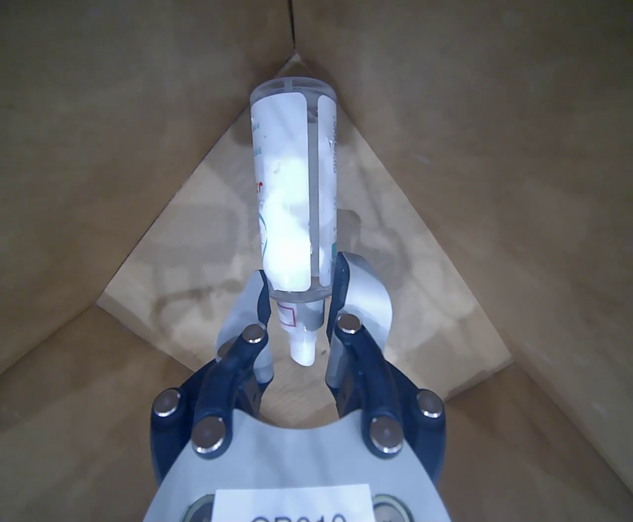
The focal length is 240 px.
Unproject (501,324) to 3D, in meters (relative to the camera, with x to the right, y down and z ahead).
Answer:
(0.141, 0.050, 0.172)

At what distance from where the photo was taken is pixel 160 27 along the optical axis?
69 mm

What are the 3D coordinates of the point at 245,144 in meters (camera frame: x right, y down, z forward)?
(-0.044, -0.073, 0.155)

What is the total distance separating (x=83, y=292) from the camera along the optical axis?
0.170m

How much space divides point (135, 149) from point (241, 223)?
3.05 inches

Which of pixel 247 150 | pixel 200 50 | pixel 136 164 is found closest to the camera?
pixel 200 50

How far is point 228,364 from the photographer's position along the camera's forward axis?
0.250 ft

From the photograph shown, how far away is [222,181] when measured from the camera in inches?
6.43

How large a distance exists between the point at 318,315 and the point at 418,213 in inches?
3.89

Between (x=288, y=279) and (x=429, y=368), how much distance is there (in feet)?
0.569

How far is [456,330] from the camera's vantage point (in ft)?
0.629

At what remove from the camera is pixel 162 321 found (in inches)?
8.02

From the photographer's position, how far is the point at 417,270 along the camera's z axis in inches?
6.89

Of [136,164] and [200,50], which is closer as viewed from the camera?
[200,50]

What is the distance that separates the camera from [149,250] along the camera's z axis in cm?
18.4

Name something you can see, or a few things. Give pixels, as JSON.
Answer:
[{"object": "box", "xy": [495, 147]}, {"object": "clear tube", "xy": [291, 196]}]

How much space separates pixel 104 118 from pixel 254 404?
0.373ft

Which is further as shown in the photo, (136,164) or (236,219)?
(236,219)
